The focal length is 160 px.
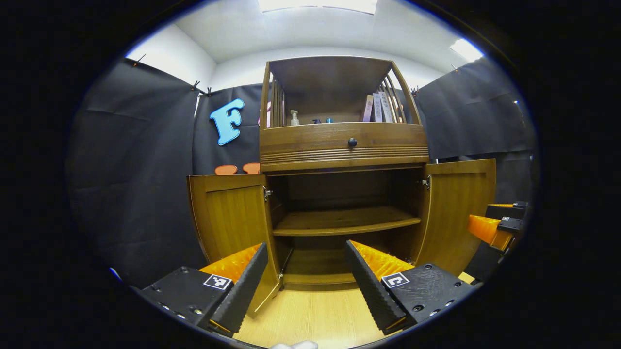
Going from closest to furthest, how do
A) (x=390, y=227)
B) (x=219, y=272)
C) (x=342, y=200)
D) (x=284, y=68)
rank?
(x=219, y=272), (x=390, y=227), (x=284, y=68), (x=342, y=200)

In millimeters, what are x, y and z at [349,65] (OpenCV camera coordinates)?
(187, -567, 503)

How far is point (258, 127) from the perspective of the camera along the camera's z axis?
85.5 centimetres

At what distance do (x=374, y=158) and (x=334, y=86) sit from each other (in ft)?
1.760

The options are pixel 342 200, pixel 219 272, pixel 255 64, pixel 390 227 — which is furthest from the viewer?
pixel 255 64

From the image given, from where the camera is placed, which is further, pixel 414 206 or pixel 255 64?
pixel 255 64

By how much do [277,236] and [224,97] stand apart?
1.033 meters

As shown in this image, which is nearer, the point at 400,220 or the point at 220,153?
the point at 400,220

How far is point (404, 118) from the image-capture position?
51.0 centimetres

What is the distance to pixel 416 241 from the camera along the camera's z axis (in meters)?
0.428

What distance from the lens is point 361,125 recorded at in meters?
0.425

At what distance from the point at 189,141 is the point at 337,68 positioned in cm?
92.9

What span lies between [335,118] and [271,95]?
0.413 meters

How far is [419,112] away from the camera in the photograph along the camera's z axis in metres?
0.904

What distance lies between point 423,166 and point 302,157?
397mm

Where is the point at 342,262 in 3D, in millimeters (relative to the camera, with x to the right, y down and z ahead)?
(165, 454, 614)

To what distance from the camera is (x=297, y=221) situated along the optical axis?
56.7 centimetres

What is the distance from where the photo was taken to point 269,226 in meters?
0.443

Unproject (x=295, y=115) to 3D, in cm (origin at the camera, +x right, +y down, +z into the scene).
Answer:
(-6.5, -38.3, 78.2)

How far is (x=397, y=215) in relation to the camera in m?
0.491

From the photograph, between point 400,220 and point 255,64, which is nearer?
point 400,220

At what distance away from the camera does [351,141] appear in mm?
417

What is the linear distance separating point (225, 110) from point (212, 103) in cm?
16.2
